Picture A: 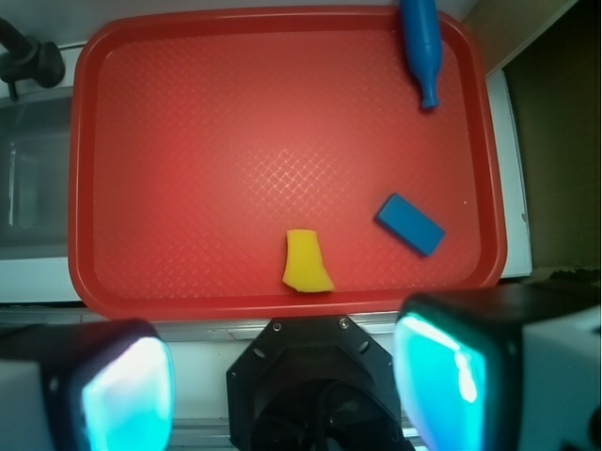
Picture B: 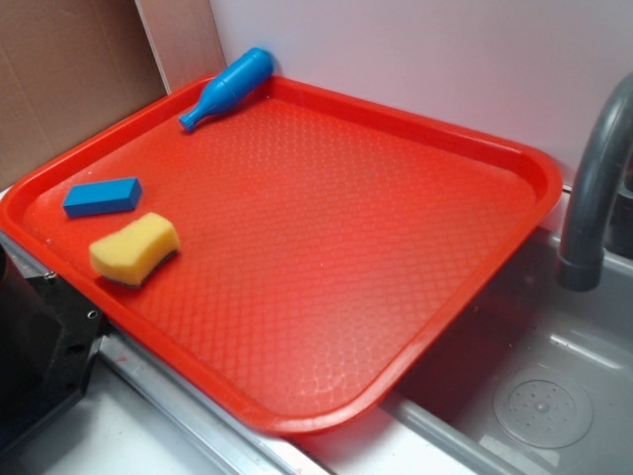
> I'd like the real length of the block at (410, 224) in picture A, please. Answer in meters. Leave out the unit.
0.068
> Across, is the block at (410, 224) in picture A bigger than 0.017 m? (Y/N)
Y
